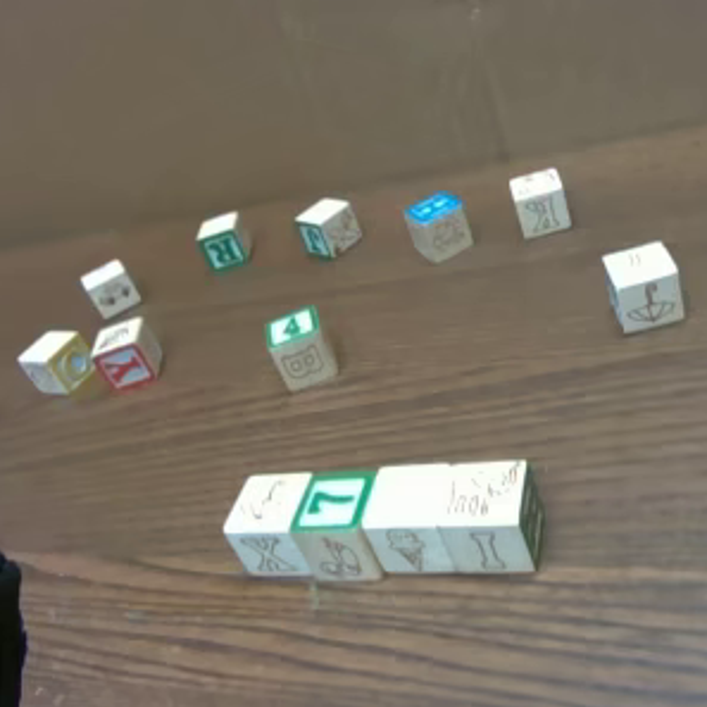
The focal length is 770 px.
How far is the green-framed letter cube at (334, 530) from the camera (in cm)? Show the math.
Physical size ~ 4.1 cm
Edge pixels: (331, 472), (338, 579)
Apparent size = sqrt((338 - 331)**2 + (579 - 472)**2) = 107 px
Distance from the camera = focal length * physical size / apparent size = 770 * 4.1 / 107 = 29.5 cm
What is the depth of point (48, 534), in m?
0.382
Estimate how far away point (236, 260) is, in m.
0.577
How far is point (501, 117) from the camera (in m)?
0.580
